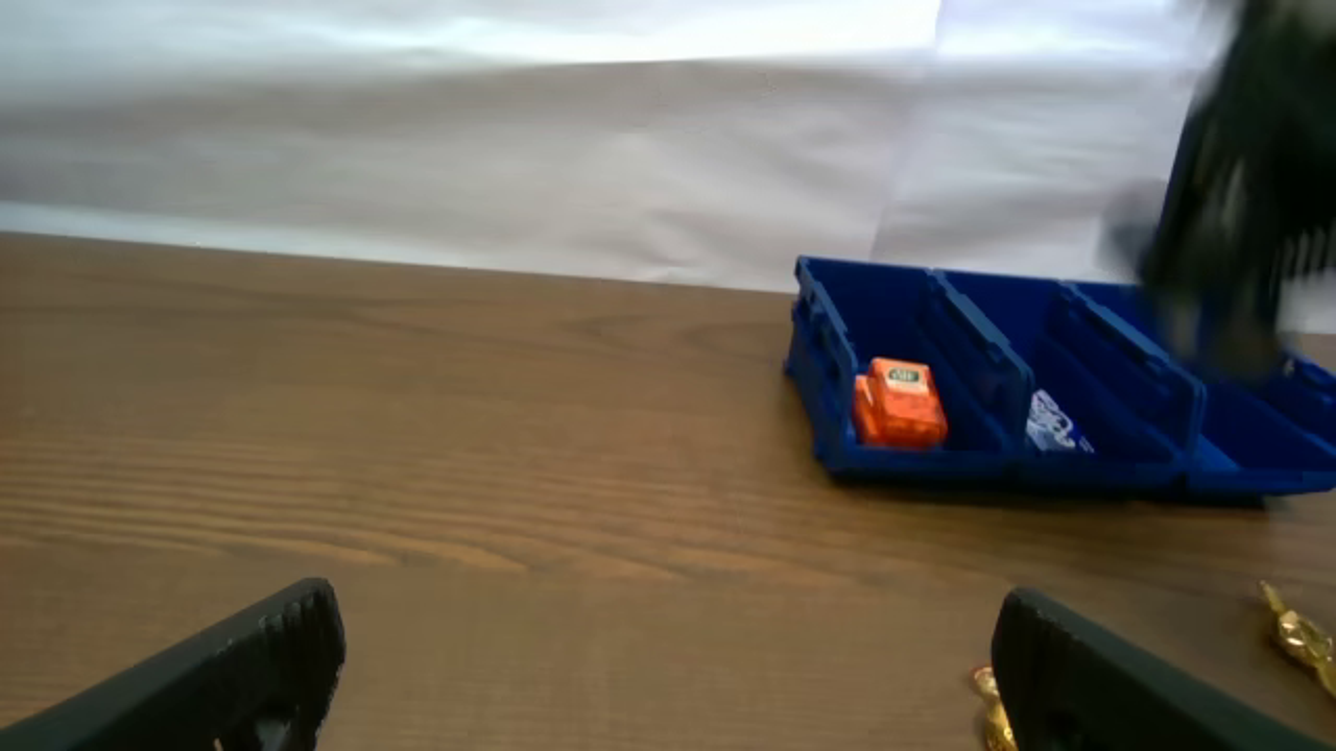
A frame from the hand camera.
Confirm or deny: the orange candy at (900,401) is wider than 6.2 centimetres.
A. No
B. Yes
A
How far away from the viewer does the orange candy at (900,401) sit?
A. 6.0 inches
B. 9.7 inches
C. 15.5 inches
C
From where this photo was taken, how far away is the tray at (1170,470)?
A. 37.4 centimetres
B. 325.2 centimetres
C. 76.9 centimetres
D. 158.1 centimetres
A
